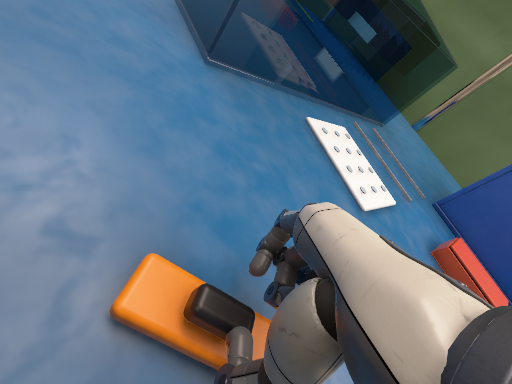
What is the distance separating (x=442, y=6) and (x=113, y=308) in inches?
88.86

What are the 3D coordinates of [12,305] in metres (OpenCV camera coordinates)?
(-0.130, 0.061, 0.136)

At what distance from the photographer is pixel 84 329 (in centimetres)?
14.7

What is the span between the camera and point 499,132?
1421 millimetres

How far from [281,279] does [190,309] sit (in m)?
0.059

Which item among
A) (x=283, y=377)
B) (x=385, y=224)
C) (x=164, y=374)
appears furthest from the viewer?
(x=385, y=224)

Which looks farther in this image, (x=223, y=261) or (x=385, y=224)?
(x=385, y=224)

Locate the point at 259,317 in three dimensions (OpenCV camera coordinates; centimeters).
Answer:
(0.3, 9.7, 19.7)

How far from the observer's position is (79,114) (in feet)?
0.729

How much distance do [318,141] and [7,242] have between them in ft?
1.510

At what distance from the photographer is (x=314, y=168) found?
1.410ft

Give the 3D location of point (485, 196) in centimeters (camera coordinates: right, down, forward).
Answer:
(59.0, 1.2, 65.4)

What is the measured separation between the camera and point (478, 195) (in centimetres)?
66.3

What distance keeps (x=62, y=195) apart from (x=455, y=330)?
0.725 feet

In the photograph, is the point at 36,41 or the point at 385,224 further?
the point at 385,224

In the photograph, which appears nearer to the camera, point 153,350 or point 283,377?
point 283,377

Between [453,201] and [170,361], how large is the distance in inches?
31.87

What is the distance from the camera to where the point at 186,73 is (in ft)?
1.174

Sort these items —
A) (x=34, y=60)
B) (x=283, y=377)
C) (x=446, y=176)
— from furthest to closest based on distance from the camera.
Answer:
(x=446, y=176)
(x=34, y=60)
(x=283, y=377)

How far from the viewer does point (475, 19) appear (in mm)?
1475

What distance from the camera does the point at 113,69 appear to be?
10.91 inches

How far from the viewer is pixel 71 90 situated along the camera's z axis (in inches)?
9.09

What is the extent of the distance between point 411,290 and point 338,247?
0.031 metres
